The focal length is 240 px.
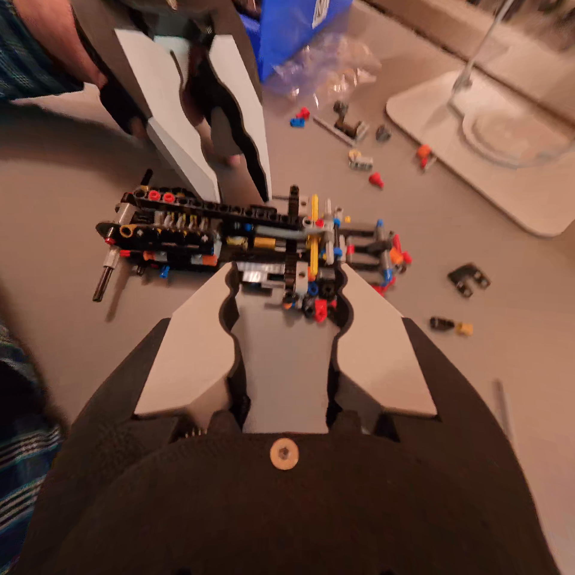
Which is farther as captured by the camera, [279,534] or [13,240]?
[13,240]

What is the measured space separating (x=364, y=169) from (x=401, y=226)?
0.071 m

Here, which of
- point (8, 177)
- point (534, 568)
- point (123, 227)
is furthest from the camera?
point (8, 177)

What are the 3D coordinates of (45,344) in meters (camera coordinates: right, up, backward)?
(-0.154, -0.036, -0.154)

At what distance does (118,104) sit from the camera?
0.147 m

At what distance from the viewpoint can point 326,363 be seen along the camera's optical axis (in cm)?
16.7

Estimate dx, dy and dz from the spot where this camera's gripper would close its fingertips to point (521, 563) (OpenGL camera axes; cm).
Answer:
(3.8, -6.0, 11.3)

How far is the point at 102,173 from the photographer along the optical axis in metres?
0.208

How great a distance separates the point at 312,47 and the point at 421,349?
40.7 cm

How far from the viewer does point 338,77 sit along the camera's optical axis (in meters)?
0.281

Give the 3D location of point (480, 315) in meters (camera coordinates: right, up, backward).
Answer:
(0.154, -0.023, -0.192)

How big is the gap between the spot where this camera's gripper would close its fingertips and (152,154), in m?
0.179

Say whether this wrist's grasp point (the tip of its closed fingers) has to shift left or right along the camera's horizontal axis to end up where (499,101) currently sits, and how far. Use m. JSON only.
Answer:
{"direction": "right", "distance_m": 0.266}

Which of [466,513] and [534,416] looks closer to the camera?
[466,513]

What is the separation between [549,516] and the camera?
14.4cm

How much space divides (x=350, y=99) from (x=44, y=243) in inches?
13.17

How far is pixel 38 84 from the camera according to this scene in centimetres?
18.9

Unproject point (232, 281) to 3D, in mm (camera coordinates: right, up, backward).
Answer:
(-27, 3, -118)

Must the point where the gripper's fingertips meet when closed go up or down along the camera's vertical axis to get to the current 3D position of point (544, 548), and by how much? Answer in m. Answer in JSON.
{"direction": "down", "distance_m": 0.060}

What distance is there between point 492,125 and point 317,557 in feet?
1.294

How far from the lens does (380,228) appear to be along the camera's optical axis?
197 millimetres

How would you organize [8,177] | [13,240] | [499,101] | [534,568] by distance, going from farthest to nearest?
[499,101]
[8,177]
[13,240]
[534,568]

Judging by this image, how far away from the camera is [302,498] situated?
0.143ft

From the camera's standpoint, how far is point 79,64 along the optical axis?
16.4 centimetres

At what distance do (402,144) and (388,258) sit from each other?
0.160m

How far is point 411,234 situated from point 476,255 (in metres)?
0.060

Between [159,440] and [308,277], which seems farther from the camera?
[308,277]
